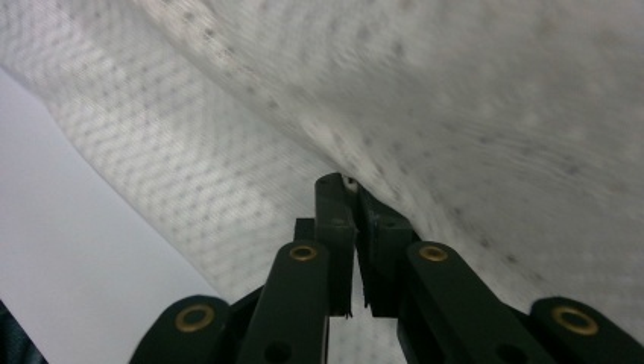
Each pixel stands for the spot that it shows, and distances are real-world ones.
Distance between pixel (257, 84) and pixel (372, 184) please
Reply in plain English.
It comes to 5.4cm.
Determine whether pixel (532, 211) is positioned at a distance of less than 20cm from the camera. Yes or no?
yes
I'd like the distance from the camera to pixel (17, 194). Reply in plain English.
The depth is 14.4cm.
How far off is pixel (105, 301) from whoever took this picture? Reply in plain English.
Approximately 13.5cm.
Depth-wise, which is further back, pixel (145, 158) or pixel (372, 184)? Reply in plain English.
It would be pixel (145, 158).
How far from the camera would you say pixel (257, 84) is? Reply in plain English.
Approximately 11.5cm.
